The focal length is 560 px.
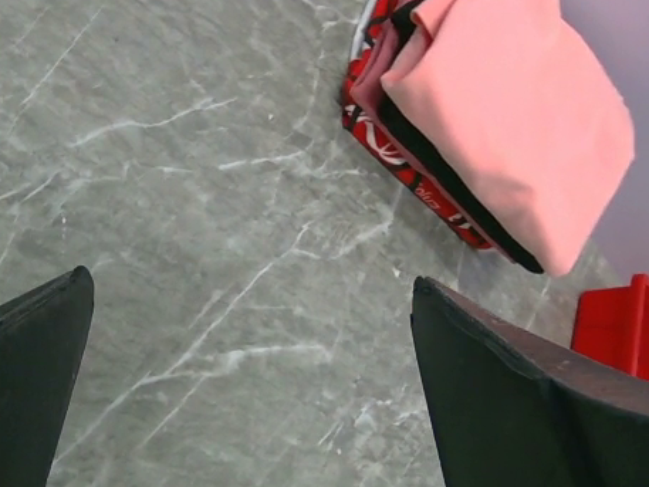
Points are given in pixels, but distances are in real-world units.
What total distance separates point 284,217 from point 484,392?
32.2 centimetres

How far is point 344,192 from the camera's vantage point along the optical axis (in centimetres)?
46.3

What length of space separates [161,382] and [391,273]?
23.2 centimetres

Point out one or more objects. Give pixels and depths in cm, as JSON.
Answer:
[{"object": "folded black t-shirt", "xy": [445, 175], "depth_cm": 47.2}]

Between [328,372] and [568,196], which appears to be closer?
[328,372]

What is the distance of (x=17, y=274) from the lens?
0.920 ft

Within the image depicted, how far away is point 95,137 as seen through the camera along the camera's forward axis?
1.045 feet

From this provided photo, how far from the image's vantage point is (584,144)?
0.495 meters

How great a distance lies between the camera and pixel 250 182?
0.397 metres

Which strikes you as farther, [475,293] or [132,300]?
[475,293]

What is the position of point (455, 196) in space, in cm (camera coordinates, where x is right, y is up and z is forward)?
(11.3, 4.1, 49.7)

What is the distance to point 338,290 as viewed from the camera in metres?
0.446

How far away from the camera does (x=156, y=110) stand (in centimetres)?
35.0

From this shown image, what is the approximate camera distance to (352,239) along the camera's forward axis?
463 millimetres

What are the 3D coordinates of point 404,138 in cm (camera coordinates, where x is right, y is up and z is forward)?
(6.3, 8.4, 44.8)

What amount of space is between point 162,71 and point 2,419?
30.0 centimetres

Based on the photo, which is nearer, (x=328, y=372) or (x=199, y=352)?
(x=199, y=352)

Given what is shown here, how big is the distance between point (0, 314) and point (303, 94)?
1.204 ft
